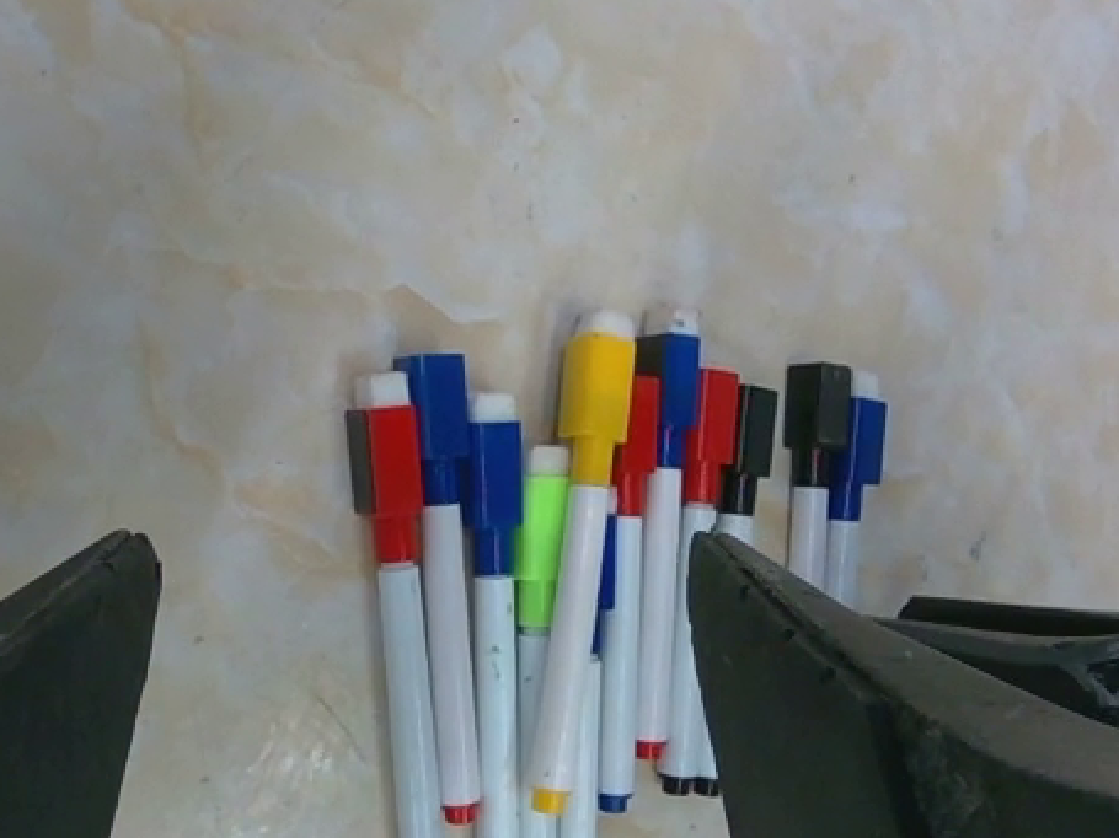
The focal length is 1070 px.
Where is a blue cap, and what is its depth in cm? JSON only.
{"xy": [434, 369], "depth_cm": 22.9}
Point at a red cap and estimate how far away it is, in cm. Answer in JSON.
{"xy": [709, 448], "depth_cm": 26.3}
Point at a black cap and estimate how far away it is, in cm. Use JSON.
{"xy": [817, 382], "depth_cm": 27.7}
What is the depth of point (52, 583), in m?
0.12
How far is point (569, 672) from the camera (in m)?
0.23
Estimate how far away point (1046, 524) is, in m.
0.34
